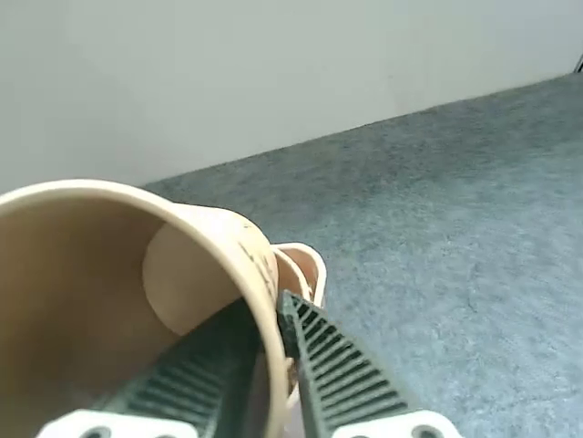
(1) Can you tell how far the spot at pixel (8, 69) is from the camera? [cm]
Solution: About 33.0 cm.
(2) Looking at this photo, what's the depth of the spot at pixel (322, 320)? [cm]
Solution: About 11.0 cm.
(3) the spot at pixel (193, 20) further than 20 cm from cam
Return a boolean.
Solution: True
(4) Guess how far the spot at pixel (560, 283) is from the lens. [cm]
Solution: About 32.5 cm.
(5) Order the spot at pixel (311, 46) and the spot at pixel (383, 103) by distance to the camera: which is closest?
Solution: The spot at pixel (311, 46).
